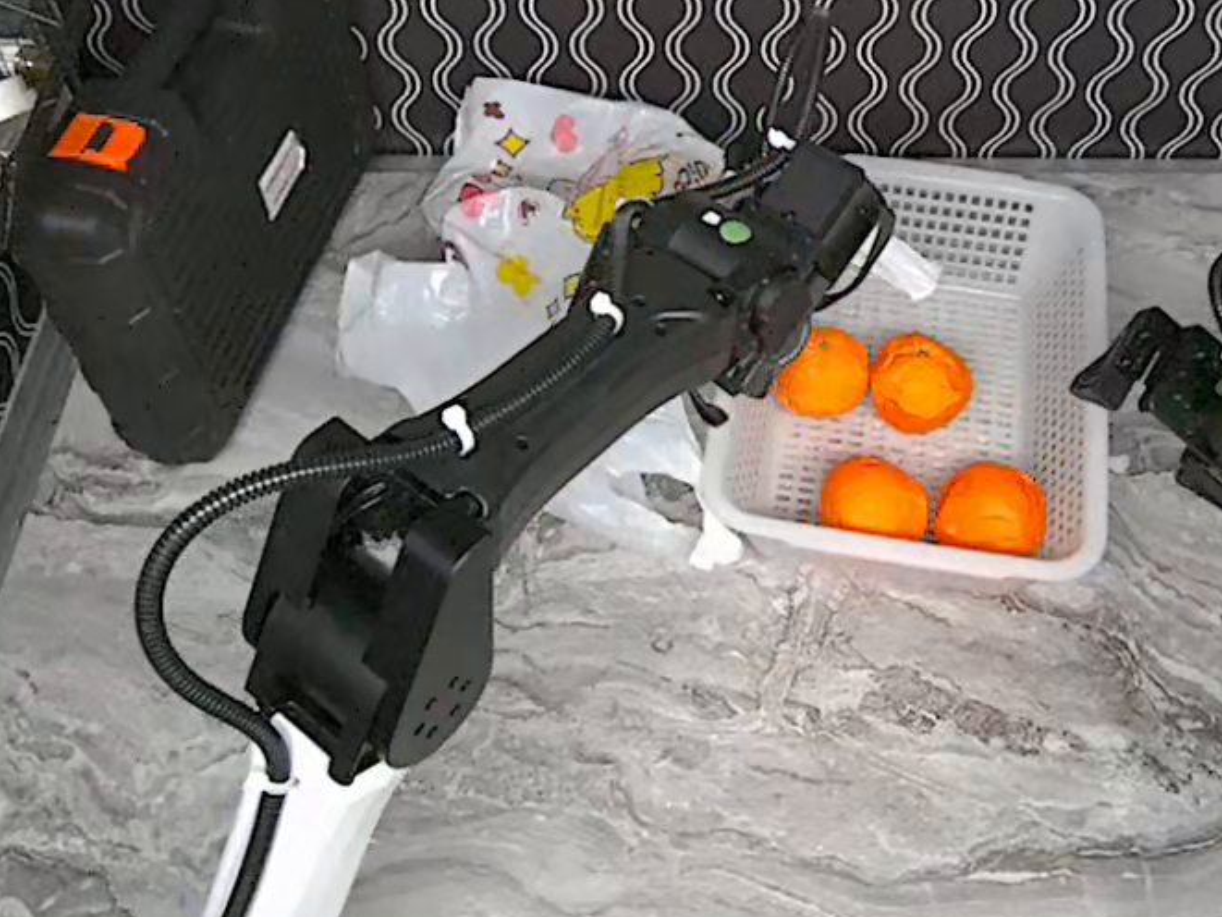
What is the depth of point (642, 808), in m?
0.879
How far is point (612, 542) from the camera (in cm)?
97.7
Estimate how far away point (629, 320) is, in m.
0.631
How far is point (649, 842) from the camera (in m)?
0.867
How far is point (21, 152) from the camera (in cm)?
75.8
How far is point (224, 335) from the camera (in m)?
0.992
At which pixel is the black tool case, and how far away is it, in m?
(178, 224), 0.898 m
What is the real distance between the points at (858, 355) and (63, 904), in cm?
63.5
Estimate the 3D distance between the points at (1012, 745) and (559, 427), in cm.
47.7
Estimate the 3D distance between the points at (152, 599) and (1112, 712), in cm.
65.3
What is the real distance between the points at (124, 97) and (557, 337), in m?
0.434
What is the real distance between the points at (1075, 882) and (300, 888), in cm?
48.9
